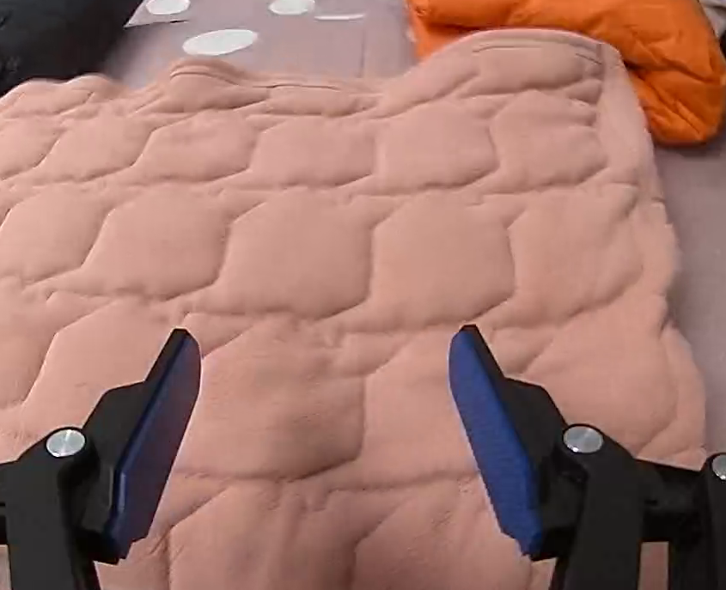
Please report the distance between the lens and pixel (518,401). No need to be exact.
The camera's distance to pixel (518,401) comes out to 9 centimeters.
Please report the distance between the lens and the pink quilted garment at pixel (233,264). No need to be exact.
The camera's distance to the pink quilted garment at pixel (233,264) comes out to 19 centimeters.
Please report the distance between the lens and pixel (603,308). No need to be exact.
The camera's distance to pixel (603,308) comes out to 17 centimeters.
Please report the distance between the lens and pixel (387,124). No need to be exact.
The camera's distance to pixel (387,124) comes out to 23 centimeters.
